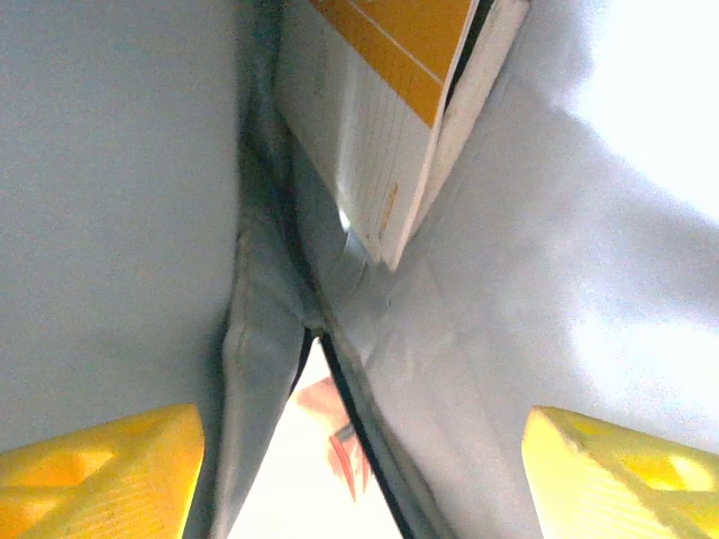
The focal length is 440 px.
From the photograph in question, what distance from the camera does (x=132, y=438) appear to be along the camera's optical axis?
0.07 meters

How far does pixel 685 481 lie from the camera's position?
68 millimetres

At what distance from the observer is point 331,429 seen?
347mm

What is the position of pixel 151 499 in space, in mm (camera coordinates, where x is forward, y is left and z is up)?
(73, 35, -39)

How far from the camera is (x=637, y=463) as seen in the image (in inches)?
2.79

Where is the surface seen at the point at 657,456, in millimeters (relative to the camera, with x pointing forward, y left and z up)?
(71, -49, -31)

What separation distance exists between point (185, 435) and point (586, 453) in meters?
0.07

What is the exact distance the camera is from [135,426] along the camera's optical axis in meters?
0.08

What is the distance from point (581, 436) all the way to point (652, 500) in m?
0.02

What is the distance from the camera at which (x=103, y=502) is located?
61mm

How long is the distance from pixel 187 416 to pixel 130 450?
0.02m

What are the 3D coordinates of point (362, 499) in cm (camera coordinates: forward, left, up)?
(34.5, -0.5, -18.3)

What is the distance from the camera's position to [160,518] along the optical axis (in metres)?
0.08

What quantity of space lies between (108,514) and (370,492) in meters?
0.31

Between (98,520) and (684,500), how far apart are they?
0.08 meters

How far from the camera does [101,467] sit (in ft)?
0.22

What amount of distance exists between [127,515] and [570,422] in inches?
3.03

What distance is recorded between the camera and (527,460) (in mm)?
90
